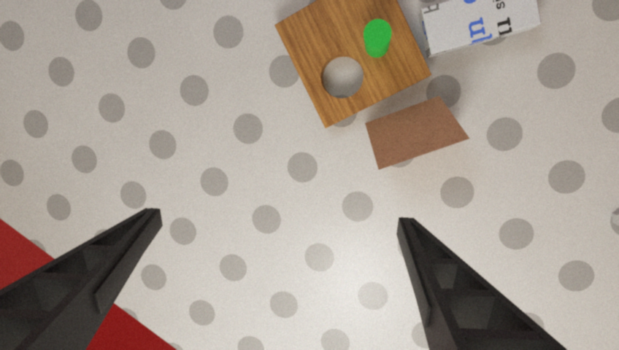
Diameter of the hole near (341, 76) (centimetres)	3.1 cm
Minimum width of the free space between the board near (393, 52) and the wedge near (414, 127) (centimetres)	1.0 cm
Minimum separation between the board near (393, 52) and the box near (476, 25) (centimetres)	0.4 cm
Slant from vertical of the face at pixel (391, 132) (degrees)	27°
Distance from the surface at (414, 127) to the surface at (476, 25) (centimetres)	7.7 cm
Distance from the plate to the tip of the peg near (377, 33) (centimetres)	4.5 cm
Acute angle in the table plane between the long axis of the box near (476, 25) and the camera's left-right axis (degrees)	15°
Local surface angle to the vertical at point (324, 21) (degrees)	90°
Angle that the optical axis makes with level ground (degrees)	77°
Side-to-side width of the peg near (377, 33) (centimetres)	1.7 cm
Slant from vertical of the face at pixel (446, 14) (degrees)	90°
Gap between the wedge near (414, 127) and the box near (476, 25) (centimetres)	2.8 cm
